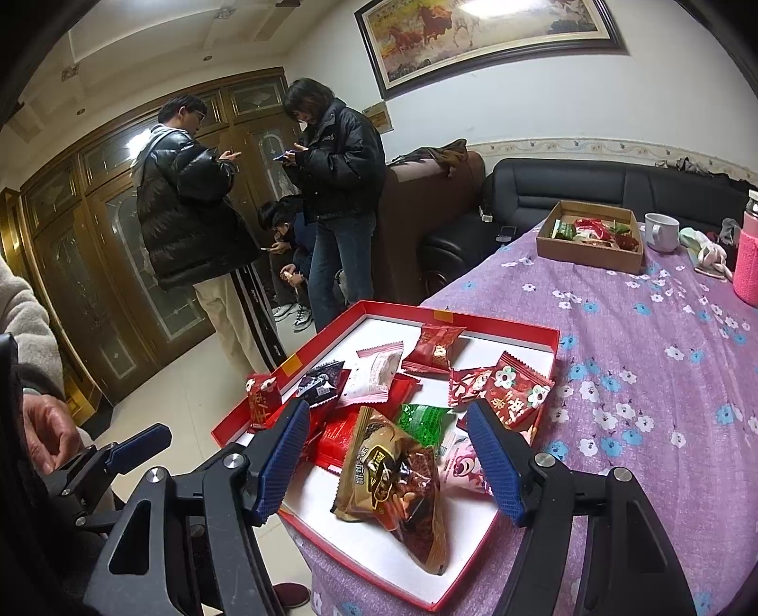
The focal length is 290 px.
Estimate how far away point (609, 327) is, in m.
0.276
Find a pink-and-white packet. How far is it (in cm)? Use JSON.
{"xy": [377, 375], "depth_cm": 24.2}
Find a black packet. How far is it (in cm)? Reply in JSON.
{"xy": [322, 381], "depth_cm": 24.1}
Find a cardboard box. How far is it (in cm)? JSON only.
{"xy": [590, 259], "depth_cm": 39.3}
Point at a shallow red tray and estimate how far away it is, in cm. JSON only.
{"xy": [505, 336], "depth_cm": 29.3}
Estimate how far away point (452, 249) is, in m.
1.335
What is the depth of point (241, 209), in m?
2.518
